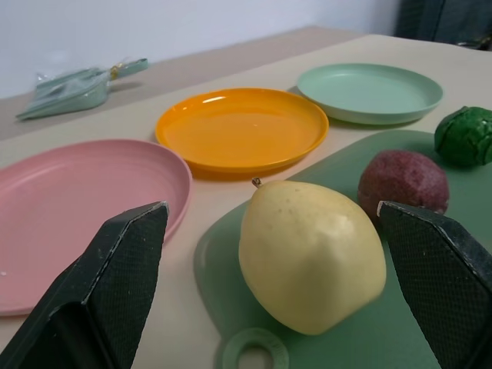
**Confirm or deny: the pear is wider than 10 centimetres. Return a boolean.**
false

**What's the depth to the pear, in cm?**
13.5 centimetres

